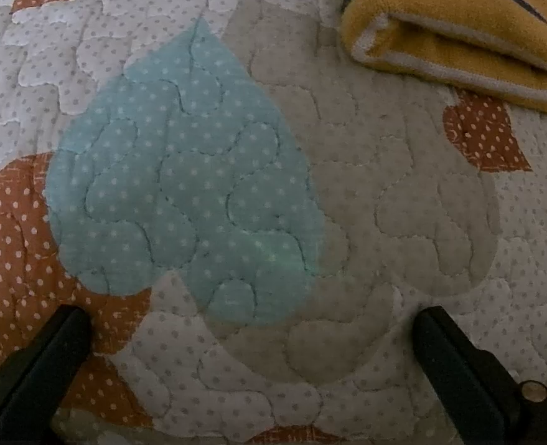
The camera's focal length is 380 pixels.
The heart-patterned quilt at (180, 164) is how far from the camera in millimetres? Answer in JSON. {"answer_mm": 111}
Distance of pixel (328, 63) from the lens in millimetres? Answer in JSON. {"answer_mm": 126}
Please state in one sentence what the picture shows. The picture shows a heart-patterned quilted fabric with a folded mustard-yellow cloth at its upper right and two dark gripper fingers at the lower edges.
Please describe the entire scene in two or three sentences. A quilted fabric with a pattern of hearts and small dots in light blue, grey-brown and rust, on a pale background, fills most of the view. A folded mustard-yellow cloth with pale bands lies on it at the upper right. Two dark gripper fingers extend into view from the lower left and lower right.
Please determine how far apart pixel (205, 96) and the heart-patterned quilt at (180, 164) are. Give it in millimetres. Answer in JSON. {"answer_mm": 25}
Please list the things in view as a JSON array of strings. ["heart-patterned quilted fabric", "folded mustard-yellow cloth", "two dark gripper fingers"]
